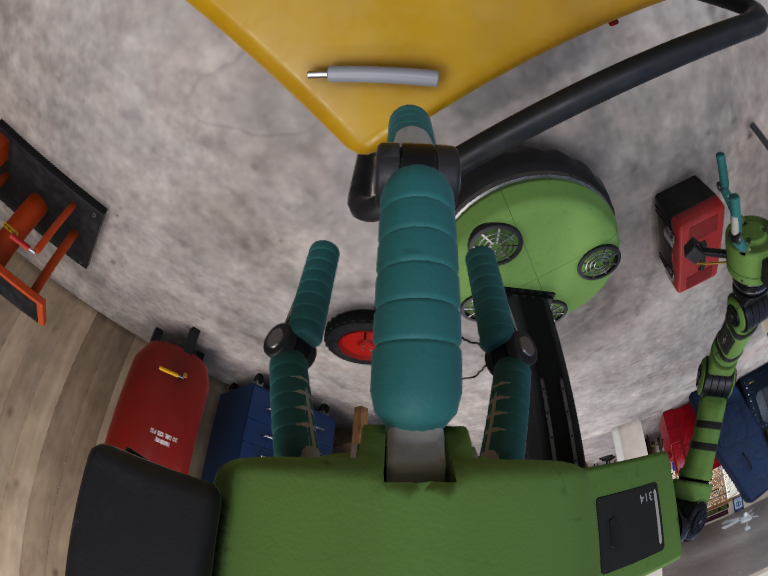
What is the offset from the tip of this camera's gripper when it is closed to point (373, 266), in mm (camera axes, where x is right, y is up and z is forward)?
(-45, 54, 1076)

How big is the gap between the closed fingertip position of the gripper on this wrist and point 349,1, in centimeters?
24.6

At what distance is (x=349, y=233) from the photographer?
108.9 cm

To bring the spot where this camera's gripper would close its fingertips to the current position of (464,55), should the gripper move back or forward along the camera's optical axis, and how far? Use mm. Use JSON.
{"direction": "forward", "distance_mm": 126}

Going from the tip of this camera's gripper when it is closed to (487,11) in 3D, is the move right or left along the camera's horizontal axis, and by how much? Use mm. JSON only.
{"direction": "right", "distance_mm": 83}

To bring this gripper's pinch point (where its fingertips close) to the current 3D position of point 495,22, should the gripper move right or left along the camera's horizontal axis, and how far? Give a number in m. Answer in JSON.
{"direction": "right", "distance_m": 0.091}

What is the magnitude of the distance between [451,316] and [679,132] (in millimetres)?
1183

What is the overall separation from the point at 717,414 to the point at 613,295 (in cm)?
95.5

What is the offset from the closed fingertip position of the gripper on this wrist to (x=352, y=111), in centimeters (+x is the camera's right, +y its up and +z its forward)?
(-3.9, 15.3, 17.7)

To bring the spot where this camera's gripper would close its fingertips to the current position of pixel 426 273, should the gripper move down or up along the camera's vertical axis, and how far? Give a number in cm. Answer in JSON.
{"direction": "down", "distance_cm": 2.0}

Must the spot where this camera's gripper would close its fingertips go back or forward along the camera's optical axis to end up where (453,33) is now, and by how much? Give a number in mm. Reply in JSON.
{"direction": "forward", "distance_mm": 110}

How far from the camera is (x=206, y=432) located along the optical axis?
1891 millimetres

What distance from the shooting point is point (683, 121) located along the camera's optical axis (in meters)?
0.645

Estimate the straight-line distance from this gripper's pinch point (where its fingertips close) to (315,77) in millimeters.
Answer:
232

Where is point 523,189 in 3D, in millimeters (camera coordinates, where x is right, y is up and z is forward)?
(316, 223, 704)

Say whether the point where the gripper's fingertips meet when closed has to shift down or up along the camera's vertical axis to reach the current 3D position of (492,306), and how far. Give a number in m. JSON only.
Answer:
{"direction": "down", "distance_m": 0.029}

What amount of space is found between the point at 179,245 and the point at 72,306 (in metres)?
1.149

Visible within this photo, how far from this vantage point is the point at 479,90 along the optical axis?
2.319 ft

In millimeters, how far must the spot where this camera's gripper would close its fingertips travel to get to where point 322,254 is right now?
36

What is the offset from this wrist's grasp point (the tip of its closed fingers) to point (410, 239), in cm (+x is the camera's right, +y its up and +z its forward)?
(-0.4, -1.5, -7.7)
